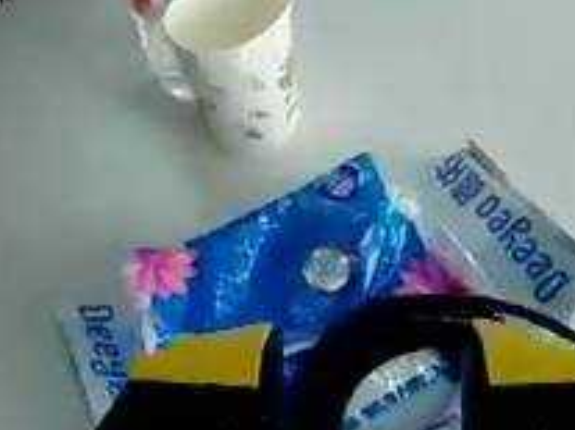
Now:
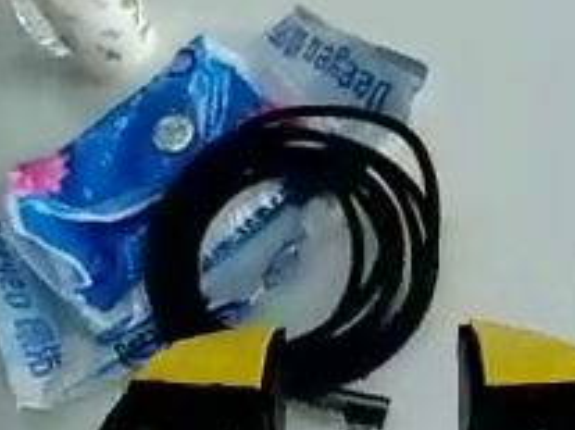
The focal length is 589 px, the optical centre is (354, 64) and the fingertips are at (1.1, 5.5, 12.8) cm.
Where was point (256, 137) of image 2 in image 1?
[427, 312]
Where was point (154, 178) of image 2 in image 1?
[300, 318]
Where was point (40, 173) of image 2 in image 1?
[162, 266]
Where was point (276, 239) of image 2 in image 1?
[425, 413]
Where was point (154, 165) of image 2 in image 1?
[302, 301]
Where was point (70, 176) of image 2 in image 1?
[197, 279]
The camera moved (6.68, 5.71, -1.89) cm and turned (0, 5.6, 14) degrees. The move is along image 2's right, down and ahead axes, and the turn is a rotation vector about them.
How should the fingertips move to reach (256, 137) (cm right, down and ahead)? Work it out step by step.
Match in image 1: (427, 312)
Lens distortion: large, but it mostly cancels out here
Corrected for the turn = (427, 312) rotated by (0, -5.6, -14) degrees = (427, 291)
Parallax in x = 427 - 256 = 171 px
Pixels from centre = 427 - 354 = 73 px
Depth = (focal length × move right - pixels from centre × move ahead) / parallax = (589 × 6.68 - 73 × (-1.89)) / 171 = (3934.52 - (-137.97)) / 171 = 4072.49 / 171 = 23.8 cm
Right of the camera = (x - centre x) × depth / focal length = (256 - 354) × 23.8 / 589 = -4.0 cm
Down from the camera = (y - centre y) × depth / focal length = (137 - 64) × 23.8 / 589 = 2.9 cm
Offset = (right, down, depth) - fingertips = (-4.0, 2.9, 23.8) - (1.1, 5.5, 12.8) = (-5.1, -2.6, 11.0) cm
Would the fingertips close on that exact spot? no
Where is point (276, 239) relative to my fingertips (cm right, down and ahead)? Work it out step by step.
Match in image 1: (425, 413)
Lens distortion: too large to triangulate
Depth ≈ 21.0 cm
Right of the camera ≈ -2.9 cm
Down from the camera ≈ 6.5 cm
Offset = (right, down, depth) - fingertips = (-2.9, 6.5, 21.0) - (1.1, 5.5, 12.8) = (-4.0, 1.0, 8.2) cm
Would the fingertips close on that exact spot? no
